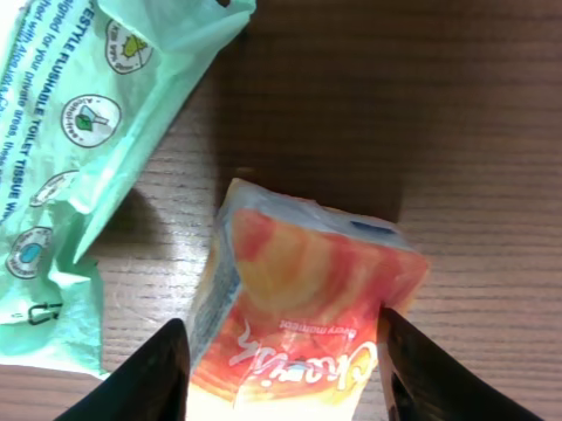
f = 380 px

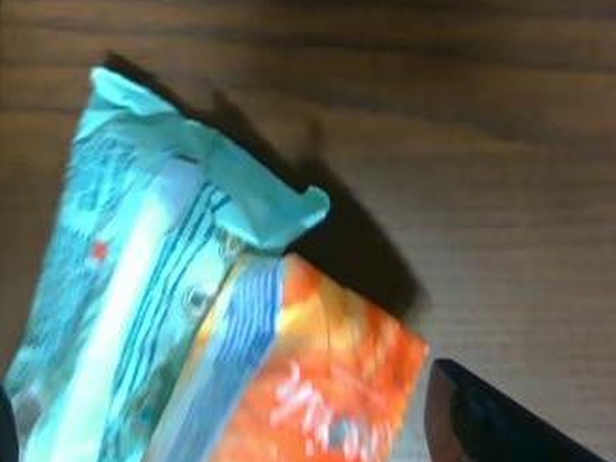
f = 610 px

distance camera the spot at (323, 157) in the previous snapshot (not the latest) 0.11 metres.
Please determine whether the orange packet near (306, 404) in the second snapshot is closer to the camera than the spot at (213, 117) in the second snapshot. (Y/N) Y
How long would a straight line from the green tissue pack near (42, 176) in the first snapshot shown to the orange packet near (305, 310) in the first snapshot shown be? Around 0.06 metres, point to point.
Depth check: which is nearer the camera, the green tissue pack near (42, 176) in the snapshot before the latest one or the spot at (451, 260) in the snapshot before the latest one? The green tissue pack near (42, 176) in the snapshot before the latest one.
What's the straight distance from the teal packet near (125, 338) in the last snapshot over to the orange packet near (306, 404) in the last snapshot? ~0.05 metres
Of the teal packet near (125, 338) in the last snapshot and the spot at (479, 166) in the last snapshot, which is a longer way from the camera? The spot at (479, 166) in the last snapshot.
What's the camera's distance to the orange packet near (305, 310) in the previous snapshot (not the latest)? 0.09 metres, roughly.
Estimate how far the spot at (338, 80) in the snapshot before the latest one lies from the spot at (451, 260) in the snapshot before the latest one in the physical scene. Estimated: 0.07 metres.
